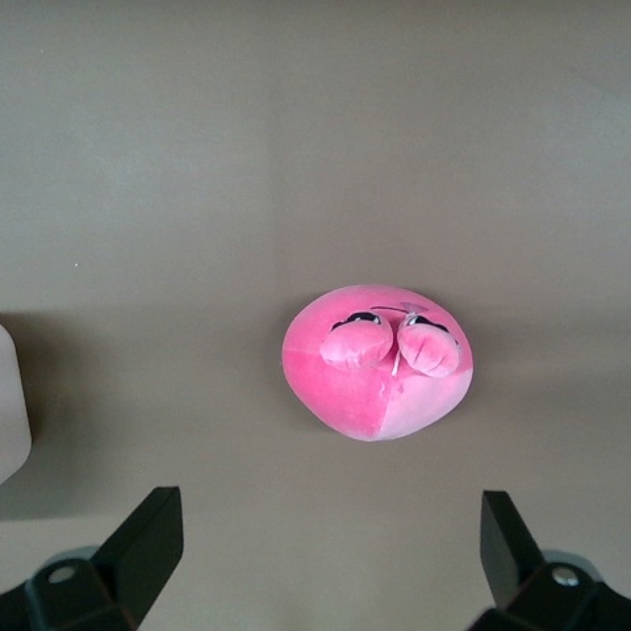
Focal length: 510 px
Give the horizontal offset in the image from the fingertips to the toy located at column 377, row 362. Answer: 0.7 inches to the right
remaining fingertip advance to the toy located at column 377, row 362? Answer: 10.1 inches
